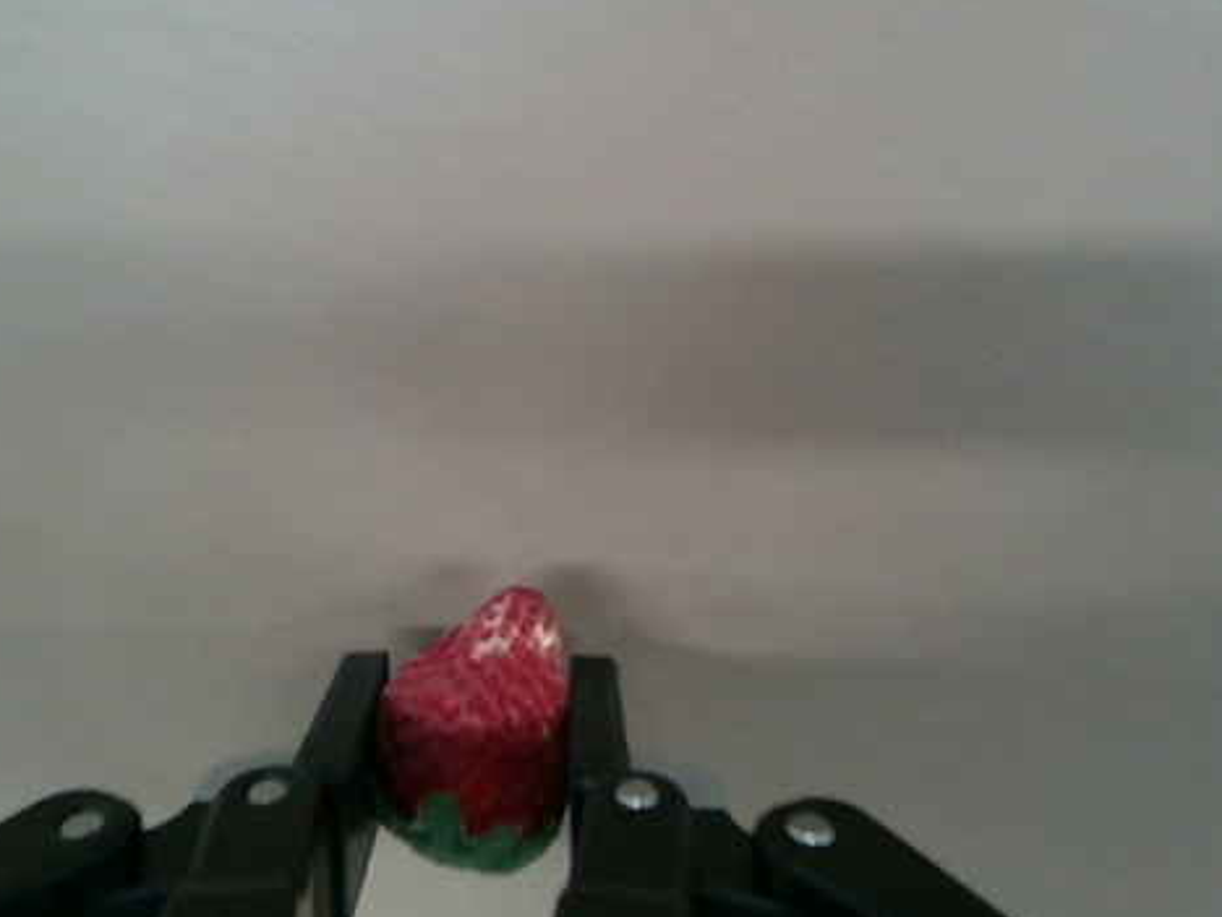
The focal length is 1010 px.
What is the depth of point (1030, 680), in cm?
16.4
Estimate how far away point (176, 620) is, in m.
0.176
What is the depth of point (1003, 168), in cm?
14.7
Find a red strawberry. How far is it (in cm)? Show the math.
Pixel: (476, 709)
Opposite edges: (473, 615), (473, 866)
Apparent size = 866 - 615 = 251 px
Physical size ≈ 3.3 cm
Depth = focal length × physical size / apparent size = 1010 × 3.3 / 251 = 13.3 cm
